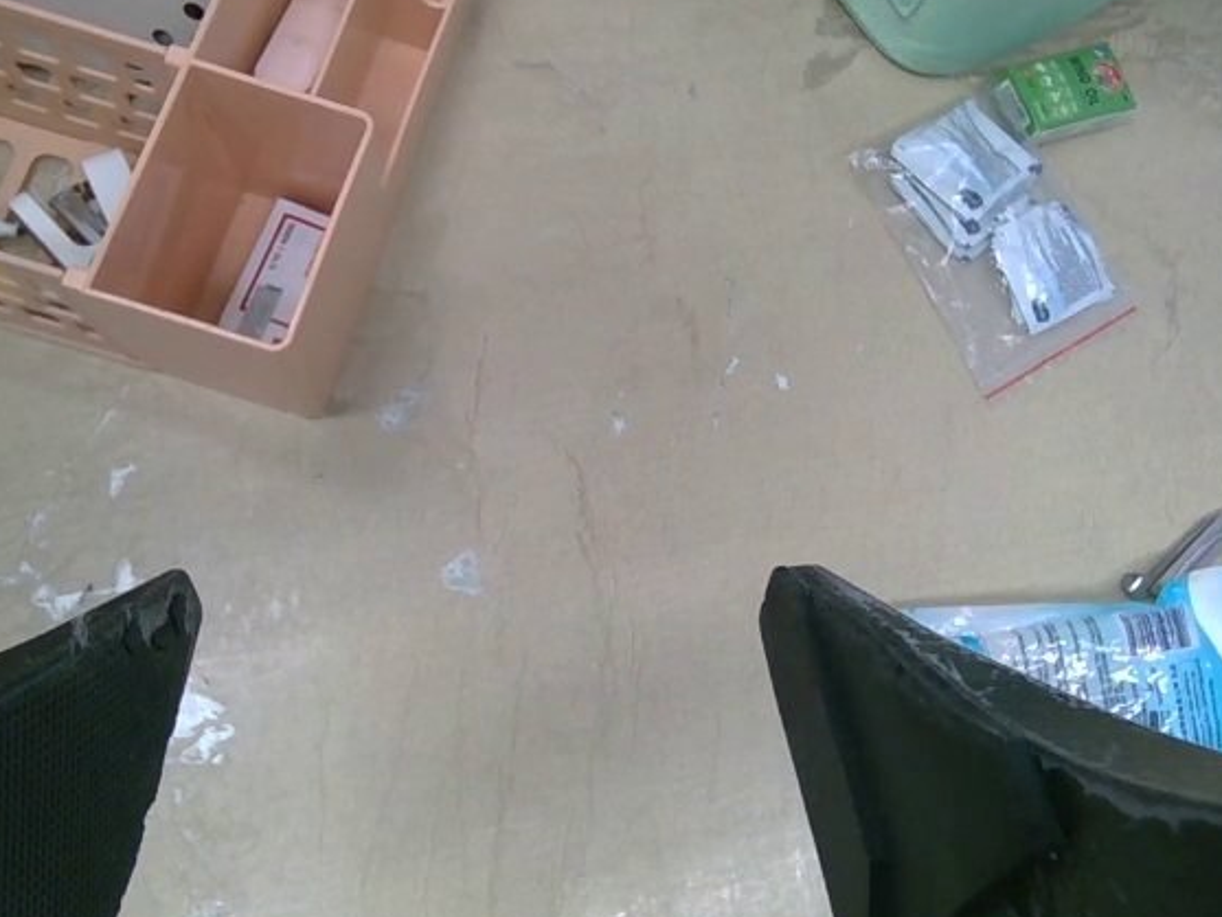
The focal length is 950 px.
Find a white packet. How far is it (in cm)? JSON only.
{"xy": [1174, 661], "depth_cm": 35.7}
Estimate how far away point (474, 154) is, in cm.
39.6
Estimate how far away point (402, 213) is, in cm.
38.7
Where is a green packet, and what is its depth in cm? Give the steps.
Position in the image: (1065, 97)
Edges: (1002, 110), (1123, 80)
Size in the image = √((1123 - 1002)² + (110 - 80)²) = 125 px
True size ≈ 5.7 cm
Distance from the camera = focal length × true size / size in the image = 950 × 5.7 / 125 = 43.3 cm
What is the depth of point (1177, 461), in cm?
40.0
